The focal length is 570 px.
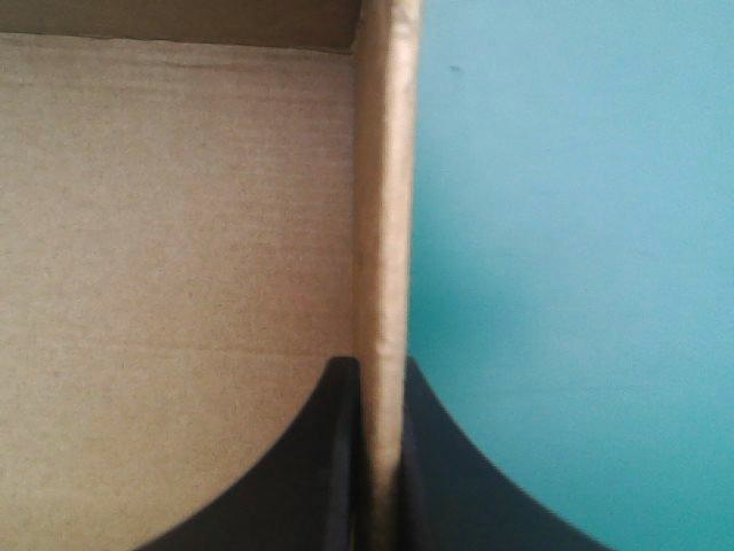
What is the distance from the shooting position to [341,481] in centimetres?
7.4

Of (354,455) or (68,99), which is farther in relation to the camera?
(68,99)

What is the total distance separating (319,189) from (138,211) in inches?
2.10

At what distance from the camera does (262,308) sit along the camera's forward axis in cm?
17.1

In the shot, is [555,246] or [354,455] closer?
[354,455]

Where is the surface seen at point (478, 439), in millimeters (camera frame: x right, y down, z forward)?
(36, 60, 180)

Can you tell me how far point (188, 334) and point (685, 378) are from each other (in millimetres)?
152

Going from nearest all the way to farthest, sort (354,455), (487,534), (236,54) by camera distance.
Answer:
(487,534) → (354,455) → (236,54)

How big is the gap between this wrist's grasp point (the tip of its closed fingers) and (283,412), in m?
0.061

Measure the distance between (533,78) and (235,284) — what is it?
0.350ft

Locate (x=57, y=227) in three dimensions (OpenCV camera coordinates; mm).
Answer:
(-90, -6, 167)

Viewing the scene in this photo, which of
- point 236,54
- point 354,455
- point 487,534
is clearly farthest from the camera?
point 236,54

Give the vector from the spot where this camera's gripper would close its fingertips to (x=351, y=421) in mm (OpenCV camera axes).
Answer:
(-4, -4, -31)

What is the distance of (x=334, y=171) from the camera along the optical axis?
0.165 meters

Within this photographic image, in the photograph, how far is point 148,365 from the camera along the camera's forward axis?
0.173 meters

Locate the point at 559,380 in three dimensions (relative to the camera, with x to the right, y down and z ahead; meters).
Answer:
(0.060, 0.041, 0.177)

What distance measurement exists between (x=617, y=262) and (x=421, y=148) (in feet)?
0.224

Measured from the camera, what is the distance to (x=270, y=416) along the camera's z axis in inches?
6.88

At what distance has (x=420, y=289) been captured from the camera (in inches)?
6.86

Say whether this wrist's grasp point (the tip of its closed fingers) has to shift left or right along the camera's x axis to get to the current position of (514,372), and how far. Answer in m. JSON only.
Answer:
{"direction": "right", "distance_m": 0.045}

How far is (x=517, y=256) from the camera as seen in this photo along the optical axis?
17.2 centimetres

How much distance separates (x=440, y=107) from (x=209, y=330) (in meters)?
0.096

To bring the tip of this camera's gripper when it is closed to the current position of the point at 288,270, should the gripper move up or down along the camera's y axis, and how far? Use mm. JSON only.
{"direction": "up", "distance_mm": 26}

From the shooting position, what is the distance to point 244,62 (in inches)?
6.29

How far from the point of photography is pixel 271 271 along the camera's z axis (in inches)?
6.68

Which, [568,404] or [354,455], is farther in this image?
[568,404]

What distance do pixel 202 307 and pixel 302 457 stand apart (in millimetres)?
99
